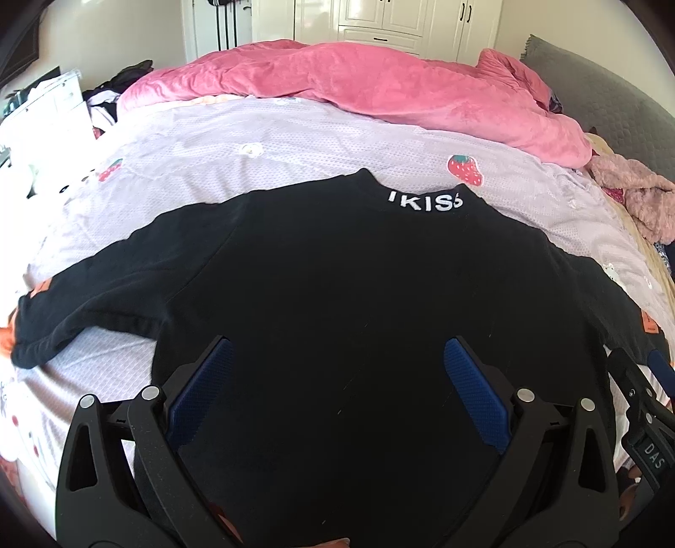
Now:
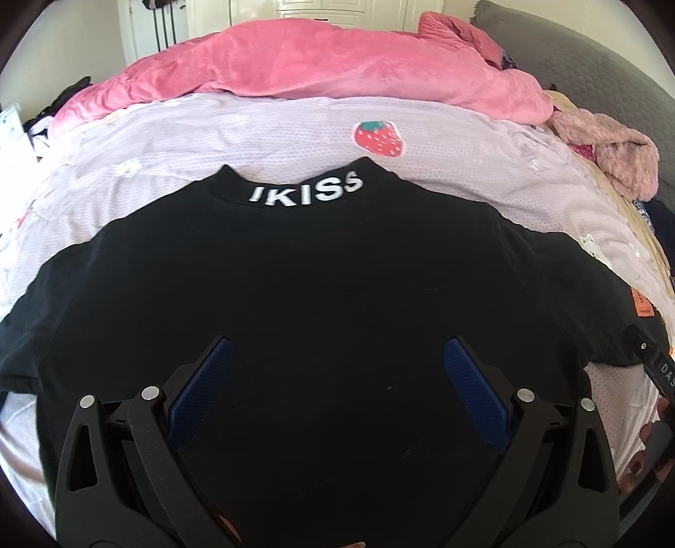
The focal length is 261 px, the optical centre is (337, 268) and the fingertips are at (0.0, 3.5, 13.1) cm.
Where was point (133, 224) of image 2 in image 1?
[278, 197]
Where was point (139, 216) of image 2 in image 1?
[284, 192]
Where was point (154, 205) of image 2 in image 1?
[302, 186]
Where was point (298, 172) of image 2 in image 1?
[415, 186]
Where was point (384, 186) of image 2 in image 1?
[477, 207]
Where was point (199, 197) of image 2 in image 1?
[348, 189]
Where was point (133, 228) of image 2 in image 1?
[279, 201]
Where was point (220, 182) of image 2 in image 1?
[364, 180]
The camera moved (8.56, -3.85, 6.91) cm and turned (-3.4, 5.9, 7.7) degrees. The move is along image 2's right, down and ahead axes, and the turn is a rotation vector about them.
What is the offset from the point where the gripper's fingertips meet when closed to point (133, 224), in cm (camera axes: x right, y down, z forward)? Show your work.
Match in image 1: (278, 197)
Lens distortion: too large to triangulate
Depth ≈ 16.9 cm
Right of the camera ≈ -17.3 cm
Down from the camera ≈ -3.8 cm
Offset = (right, down, depth) − fingertips = (-17.3, -3.8, 16.9) − (0.0, 3.5, 13.1) = (-17.3, -7.3, 3.8) cm
Is that point where the fingertips would close? no
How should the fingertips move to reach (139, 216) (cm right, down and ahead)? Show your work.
Match in image 1: (284, 192)
Lens distortion: too large to triangulate
Depth ≈ 17.4 cm
Right of the camera ≈ -17.2 cm
Down from the camera ≈ -4.5 cm
Offset = (right, down, depth) − fingertips = (-17.2, -4.5, 17.4) − (0.0, 3.5, 13.1) = (-17.2, -8.0, 4.3) cm
Is that point where the fingertips would close? no
